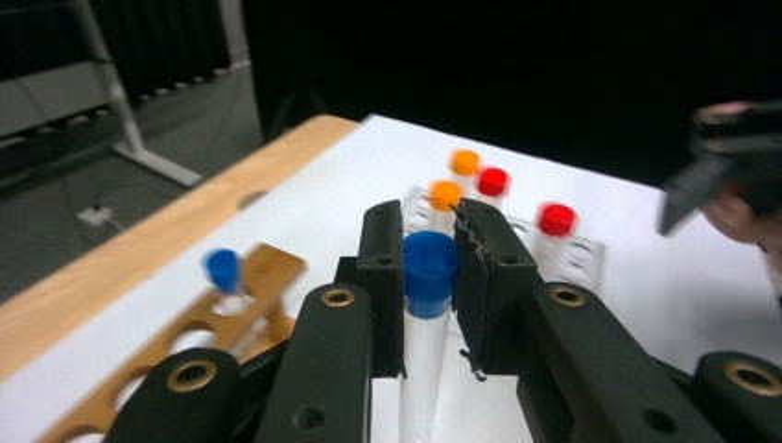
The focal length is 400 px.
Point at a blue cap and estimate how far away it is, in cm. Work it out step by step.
Position in the image: (224, 264)
Edges: (224, 250), (224, 292)
Apparent span = 292 - 250 = 42 px
Actual span ~ 2.1 cm
Depth = focal length * actual span / apparent span = 400 * 2.1 / 42 = 20.0 cm
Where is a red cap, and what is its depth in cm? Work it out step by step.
Position in the image: (557, 216)
Edges: (541, 215), (572, 225)
Apparent span = sqrt((572 - 541)**2 + (225 - 215)**2) = 33 px
Actual span ~ 1.8 cm
Depth = focal length * actual span / apparent span = 400 * 1.8 / 33 = 21.8 cm
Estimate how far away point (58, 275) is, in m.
0.362
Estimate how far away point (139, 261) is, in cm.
38.2
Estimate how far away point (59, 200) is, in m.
1.387
